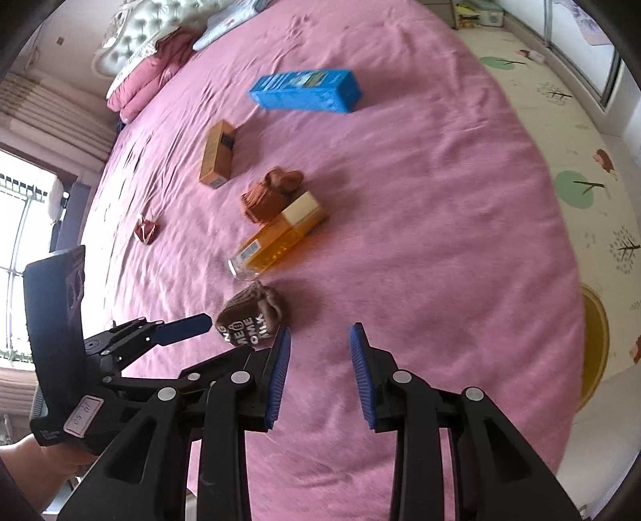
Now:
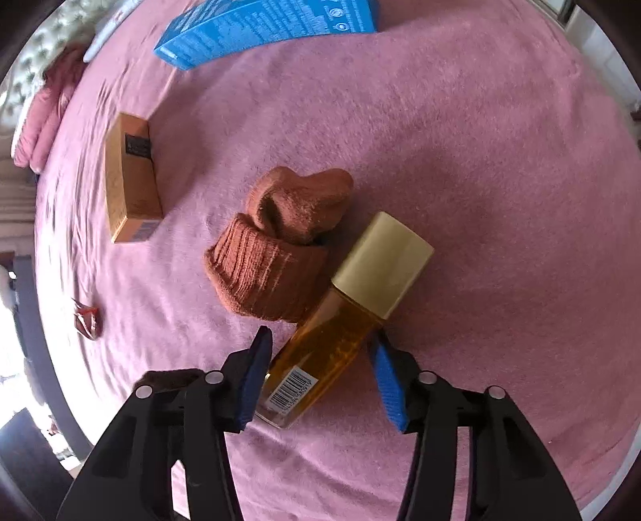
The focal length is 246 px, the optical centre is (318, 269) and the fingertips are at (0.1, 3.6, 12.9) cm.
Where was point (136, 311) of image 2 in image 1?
[190, 225]
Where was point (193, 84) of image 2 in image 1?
[264, 119]
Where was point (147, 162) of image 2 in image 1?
[230, 150]
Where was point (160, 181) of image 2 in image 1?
[233, 162]
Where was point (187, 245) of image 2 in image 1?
[234, 195]
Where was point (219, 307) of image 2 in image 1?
[238, 222]
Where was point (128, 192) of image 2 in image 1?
[216, 161]
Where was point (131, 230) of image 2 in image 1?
[211, 179]
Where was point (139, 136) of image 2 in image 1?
[229, 135]
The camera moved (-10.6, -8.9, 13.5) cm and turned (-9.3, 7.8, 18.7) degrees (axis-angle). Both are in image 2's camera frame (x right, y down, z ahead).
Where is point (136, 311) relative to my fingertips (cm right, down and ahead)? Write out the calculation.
Match in image 1: (190, 225)
Lens distortion: too large to triangulate
Depth by eye ~ 18.8 cm
Right of the camera ~ -17.6 cm
Down from the camera ~ 4.1 cm
Offset = (right, down, depth) - fingertips = (-17.6, 4.1, 18.8) - (0.1, 3.6, 12.9) = (-17.7, 0.5, 5.9) cm
If I closed now, would that point be between the fingertips? no
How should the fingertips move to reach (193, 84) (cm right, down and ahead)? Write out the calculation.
Match in image 1: (264, 119)
Lens distortion: too large to triangulate
Depth by eye ~ 14.5 cm
Right of the camera ~ -10.7 cm
Down from the camera ~ -15.8 cm
Offset = (right, down, depth) - fingertips = (-10.7, -15.8, 14.5) - (0.1, 3.6, 12.9) = (-10.8, -19.4, 1.6) cm
If I closed now, would that point be between the fingertips? no
